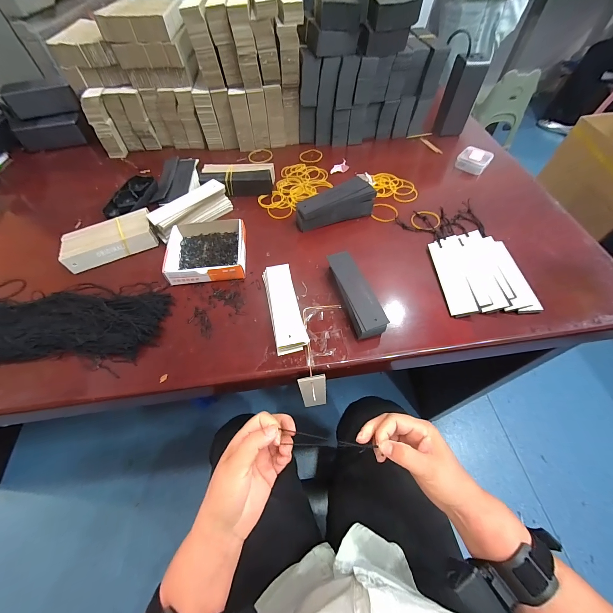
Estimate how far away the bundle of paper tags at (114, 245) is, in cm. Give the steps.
Opposite edges: (58, 258), (151, 227)
Real size ≈ 15.6 cm
Apparent size = √((151 − 58)² + (258 − 227)²) = 98 px
Focal length ≈ 280 px
Distance = focal length × real size / apparent size = 280 × 15.6 / 98 = 44.6 cm
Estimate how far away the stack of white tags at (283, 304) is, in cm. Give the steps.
Opposite edges: (277, 265), (294, 352)
Real size ≈ 12.0 cm
Apparent size = √((294 − 277)² + (352 − 265)²) = 89 px
Distance = focal length × real size / apparent size = 280 × 12.0 / 89 = 37.8 cm
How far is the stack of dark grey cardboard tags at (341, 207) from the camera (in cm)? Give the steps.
Opposite edges: (295, 212), (376, 192)
Real size ≈ 13.9 cm
Apparent size = √((376 − 295)² + (212 − 192)²) = 83 px
Distance = focal length × real size / apparent size = 280 × 13.9 / 83 = 46.9 cm
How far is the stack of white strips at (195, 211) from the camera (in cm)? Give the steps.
Opposite edges: (154, 231), (225, 193)
Real size ≈ 13.5 cm
Apparent size = √((225 − 154)² + (231 − 193)²) = 81 px
Distance = focal length × real size / apparent size = 280 × 13.5 / 81 = 46.7 cm
